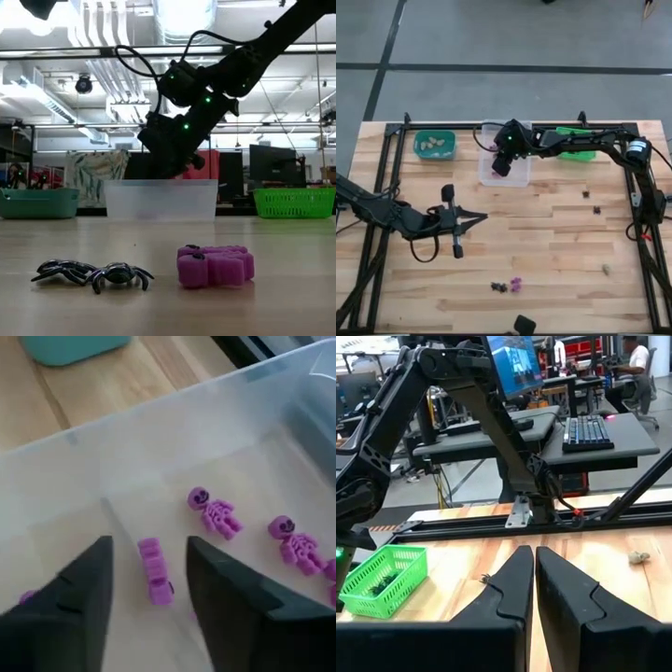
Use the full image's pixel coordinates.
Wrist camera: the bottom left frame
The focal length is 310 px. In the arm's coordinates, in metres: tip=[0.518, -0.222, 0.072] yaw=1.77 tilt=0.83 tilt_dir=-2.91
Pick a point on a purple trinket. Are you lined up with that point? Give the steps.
Purple trinket: at (154, 573)
Where the gripper would land if lowered vertically: (149, 586)
Error right in the picture ≈ 0.002 m
Error up in the picture ≈ 0.006 m
Picture right, in the arm's axes = (cos(yaw), sin(yaw)) = (cos(1.77), sin(1.77)) = (-0.198, 0.980)
Picture up, in the arm's axes = (-sin(yaw), cos(yaw)) = (-0.980, -0.198)
Move = error right × picture right + error up × picture up = 0.002 × (-0.198, 0.980) + 0.006 × (-0.980, -0.198) = (-0.006, 0.001) m
Goal = tip + move = (0.518, -0.222) + (-0.006, 0.001) = (0.512, -0.221) m
Distance to move = √((-0.006)² + 0.001²) = 0.006 m
Lined up (within 0.02 m)? 0.006 < 0.02, so yes
